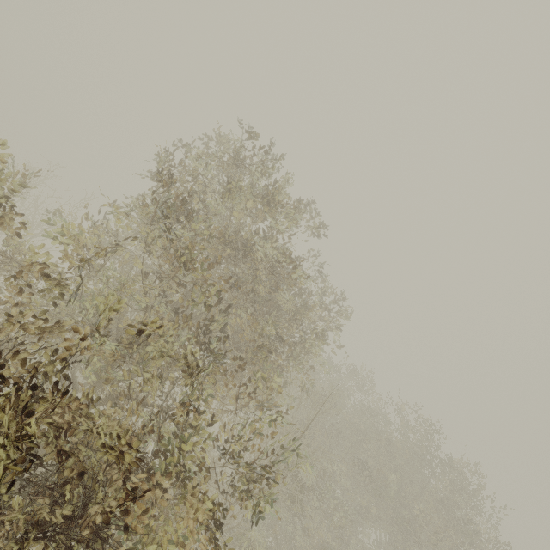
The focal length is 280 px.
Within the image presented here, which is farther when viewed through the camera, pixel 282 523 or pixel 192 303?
pixel 282 523

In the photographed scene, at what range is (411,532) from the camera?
1101 cm

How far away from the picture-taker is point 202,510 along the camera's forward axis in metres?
3.34

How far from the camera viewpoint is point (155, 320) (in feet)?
9.48

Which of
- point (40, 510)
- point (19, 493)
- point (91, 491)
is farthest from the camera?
point (91, 491)

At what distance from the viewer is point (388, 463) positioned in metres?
13.8

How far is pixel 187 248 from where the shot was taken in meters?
4.59

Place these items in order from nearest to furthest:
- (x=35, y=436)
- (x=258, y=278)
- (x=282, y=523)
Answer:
(x=35, y=436)
(x=258, y=278)
(x=282, y=523)

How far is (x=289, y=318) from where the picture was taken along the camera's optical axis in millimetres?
7836

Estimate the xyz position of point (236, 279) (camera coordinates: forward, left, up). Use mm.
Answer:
(6719, 934, -115)

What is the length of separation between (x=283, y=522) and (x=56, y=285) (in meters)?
14.0

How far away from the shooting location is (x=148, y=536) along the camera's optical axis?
375cm

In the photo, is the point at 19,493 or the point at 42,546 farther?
the point at 42,546

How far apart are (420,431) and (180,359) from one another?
14.2 metres

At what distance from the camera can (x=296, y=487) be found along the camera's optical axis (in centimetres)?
989

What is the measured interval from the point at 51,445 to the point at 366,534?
17457 millimetres

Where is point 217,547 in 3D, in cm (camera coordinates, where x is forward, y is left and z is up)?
(400, 83, -397)

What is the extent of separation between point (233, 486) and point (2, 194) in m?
5.32

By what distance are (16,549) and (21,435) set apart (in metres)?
1.56

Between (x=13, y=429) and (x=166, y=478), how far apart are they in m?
1.88

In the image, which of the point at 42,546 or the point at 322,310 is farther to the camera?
the point at 322,310

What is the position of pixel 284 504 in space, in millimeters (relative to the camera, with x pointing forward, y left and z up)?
(12109, -435, -10123)

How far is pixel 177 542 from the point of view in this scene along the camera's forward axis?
138 inches
